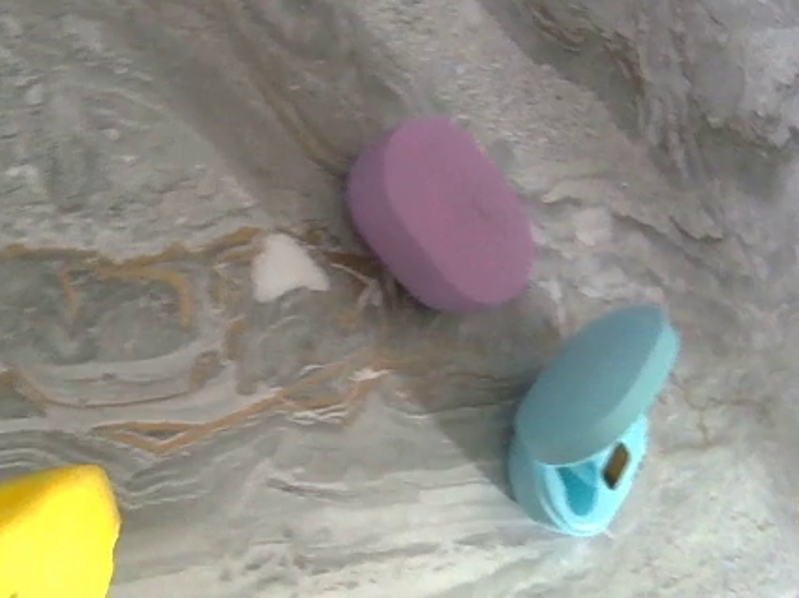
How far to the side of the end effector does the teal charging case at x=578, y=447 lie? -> Should be 33mm right.
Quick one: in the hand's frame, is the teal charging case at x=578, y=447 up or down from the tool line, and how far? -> Shift 63mm down.
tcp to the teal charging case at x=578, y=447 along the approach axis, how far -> Looks like 80mm.
